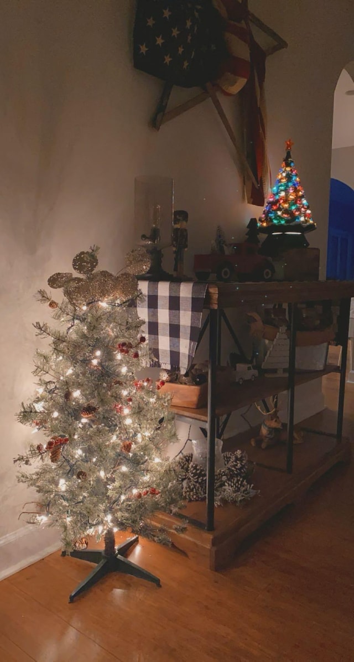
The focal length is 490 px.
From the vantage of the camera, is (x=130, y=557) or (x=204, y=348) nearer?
(x=130, y=557)

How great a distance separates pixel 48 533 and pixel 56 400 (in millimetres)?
643

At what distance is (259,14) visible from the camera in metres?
2.76

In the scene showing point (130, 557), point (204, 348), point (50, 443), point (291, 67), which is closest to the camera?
point (50, 443)

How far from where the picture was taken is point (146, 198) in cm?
202

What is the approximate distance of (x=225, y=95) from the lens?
2447mm

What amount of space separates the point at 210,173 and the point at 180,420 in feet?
4.26

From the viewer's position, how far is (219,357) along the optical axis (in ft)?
8.61

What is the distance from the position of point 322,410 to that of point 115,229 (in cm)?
229

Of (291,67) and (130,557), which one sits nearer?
(130,557)

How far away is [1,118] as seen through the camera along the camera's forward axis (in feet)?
5.26

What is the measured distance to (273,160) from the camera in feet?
9.84

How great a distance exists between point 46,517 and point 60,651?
15.9 inches

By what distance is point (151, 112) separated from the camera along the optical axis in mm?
2137

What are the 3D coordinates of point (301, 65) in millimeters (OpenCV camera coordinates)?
(803, -1716, 3143)

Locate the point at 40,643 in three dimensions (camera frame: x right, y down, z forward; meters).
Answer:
(-0.40, 0.91, 1.41)

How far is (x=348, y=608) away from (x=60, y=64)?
212 centimetres

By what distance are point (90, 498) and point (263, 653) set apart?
676mm

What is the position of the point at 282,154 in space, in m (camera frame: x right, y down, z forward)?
(0.67, -1.12, 3.10)

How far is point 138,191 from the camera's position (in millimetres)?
2020

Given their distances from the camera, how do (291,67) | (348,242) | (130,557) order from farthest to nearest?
(348,242) → (291,67) → (130,557)

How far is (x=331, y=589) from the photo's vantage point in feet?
5.53

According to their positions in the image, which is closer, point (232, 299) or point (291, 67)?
point (232, 299)
